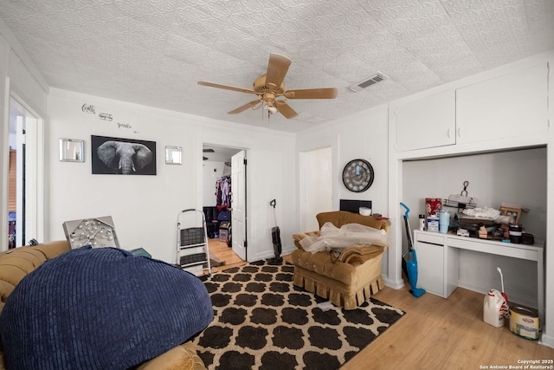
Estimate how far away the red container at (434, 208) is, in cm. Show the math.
Opposite edges: (430, 197), (430, 216)
Real size ≈ 25.4 cm
Apparent size = 216 - 197 = 19 px
Focal length ≈ 220 px
Depth = focal length * real size / apparent size = 220 * 25.4 / 19 = 294.1 cm
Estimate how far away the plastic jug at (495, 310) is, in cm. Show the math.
Opposite edges: (495, 289), (495, 327)
Real size ≈ 36.8 cm
Apparent size = 327 - 289 = 38 px
Depth = focal length * real size / apparent size = 220 * 36.8 / 38 = 213.1 cm
